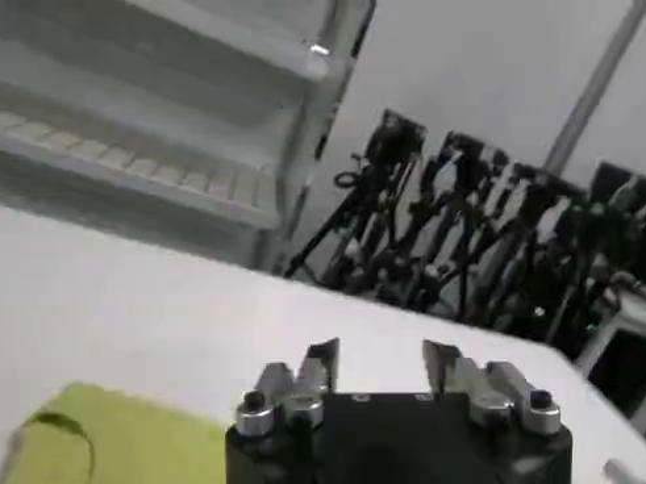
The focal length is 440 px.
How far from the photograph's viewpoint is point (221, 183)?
3.832 feet

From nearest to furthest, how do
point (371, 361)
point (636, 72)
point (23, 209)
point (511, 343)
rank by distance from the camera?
point (371, 361) → point (511, 343) → point (23, 209) → point (636, 72)

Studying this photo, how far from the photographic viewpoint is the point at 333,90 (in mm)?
911

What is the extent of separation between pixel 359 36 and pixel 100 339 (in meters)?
0.71

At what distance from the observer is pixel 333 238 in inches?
60.79

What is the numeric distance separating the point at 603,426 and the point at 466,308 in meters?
0.92

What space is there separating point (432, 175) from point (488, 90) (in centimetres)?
63.3

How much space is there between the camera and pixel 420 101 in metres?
1.57

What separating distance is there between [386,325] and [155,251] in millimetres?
327

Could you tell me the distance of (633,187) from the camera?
5.165ft

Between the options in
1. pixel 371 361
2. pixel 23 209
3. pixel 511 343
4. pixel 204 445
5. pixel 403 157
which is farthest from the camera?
pixel 23 209

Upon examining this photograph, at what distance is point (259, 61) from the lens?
1.26 metres

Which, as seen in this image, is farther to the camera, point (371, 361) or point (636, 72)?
point (636, 72)

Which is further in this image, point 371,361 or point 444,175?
point 444,175

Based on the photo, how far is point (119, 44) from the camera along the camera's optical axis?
1.21 m

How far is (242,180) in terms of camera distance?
1244 millimetres

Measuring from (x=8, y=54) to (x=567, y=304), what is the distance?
5.886 feet

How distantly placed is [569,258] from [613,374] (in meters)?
0.64

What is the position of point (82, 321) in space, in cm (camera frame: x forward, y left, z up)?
(41.6, 22.0, -7.4)

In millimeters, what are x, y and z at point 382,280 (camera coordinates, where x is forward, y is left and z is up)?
(1301, -181, -117)

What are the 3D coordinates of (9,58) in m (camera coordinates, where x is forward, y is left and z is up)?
(1.199, 0.810, 0.477)

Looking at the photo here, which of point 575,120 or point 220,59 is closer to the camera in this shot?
point 220,59

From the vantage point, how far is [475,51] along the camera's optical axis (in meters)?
1.53
